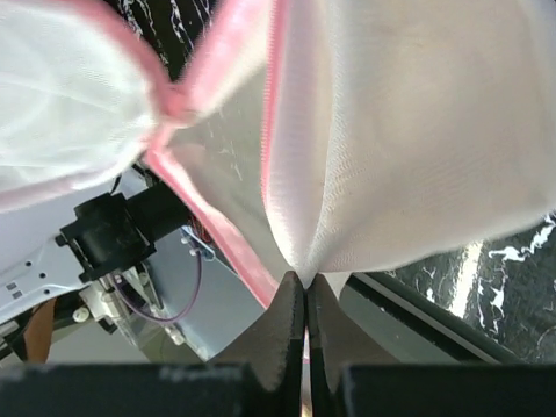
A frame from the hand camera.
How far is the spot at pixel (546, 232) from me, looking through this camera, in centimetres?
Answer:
Around 23.2cm.
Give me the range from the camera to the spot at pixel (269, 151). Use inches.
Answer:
Around 5.0in.
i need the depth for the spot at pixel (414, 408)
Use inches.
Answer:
Around 1.2in.
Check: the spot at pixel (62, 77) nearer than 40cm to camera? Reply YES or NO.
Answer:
YES.
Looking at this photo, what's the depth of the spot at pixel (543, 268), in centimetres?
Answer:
Around 24.4cm.
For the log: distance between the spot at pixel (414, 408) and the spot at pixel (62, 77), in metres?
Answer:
Around 0.175m.
